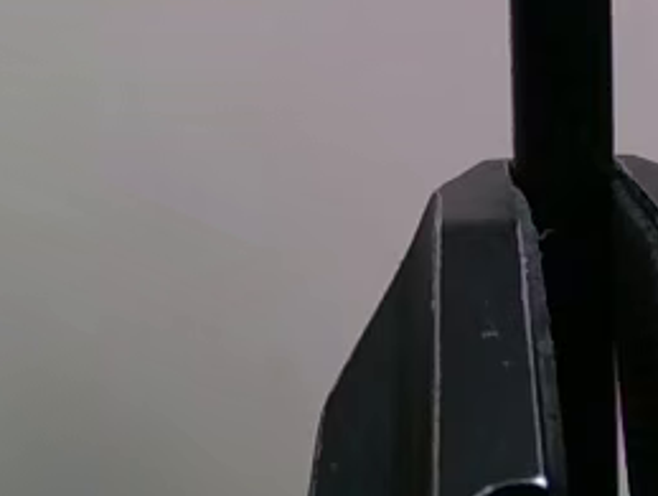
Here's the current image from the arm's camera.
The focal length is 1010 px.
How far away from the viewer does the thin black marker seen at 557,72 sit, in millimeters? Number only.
85
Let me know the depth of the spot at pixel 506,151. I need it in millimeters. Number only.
145
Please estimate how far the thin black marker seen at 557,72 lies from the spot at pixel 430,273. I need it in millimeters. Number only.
24
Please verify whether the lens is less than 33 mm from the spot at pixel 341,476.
No
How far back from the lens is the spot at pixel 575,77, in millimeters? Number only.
85
